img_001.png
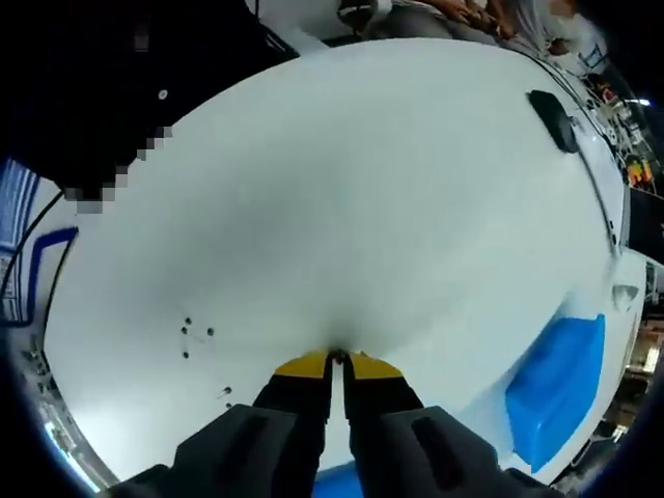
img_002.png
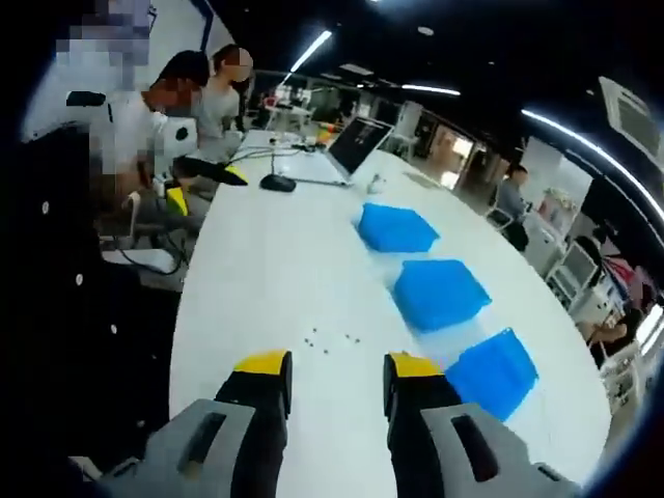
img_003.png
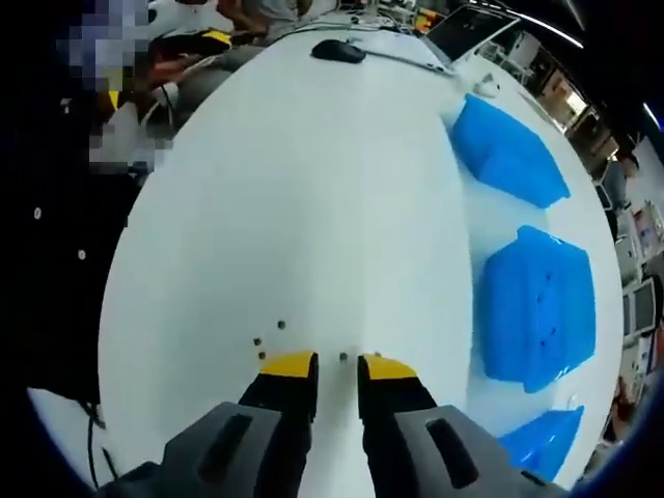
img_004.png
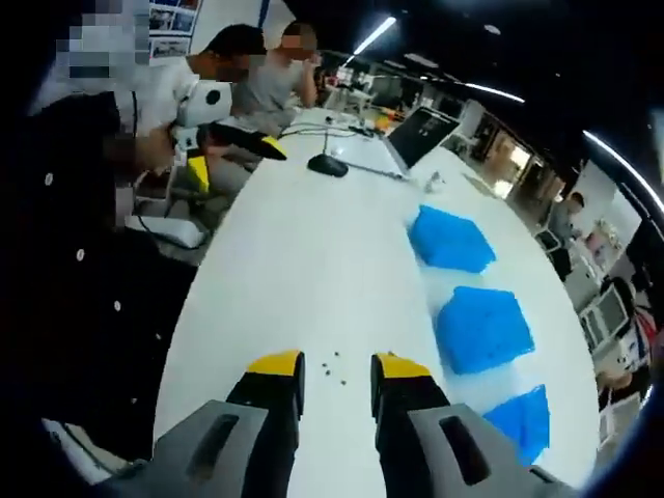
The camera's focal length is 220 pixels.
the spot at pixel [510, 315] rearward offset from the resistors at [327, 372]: 71 mm.
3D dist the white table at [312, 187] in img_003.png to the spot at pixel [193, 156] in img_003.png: 135 mm.
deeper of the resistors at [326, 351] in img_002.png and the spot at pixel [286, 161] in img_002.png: The spot at pixel [286, 161] in img_002.png.
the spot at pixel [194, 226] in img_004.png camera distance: 406 mm.
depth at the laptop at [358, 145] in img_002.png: 720 mm.
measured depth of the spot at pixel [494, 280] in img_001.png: 125 mm.
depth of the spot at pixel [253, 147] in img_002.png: 860 mm.
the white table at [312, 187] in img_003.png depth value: 170 mm.
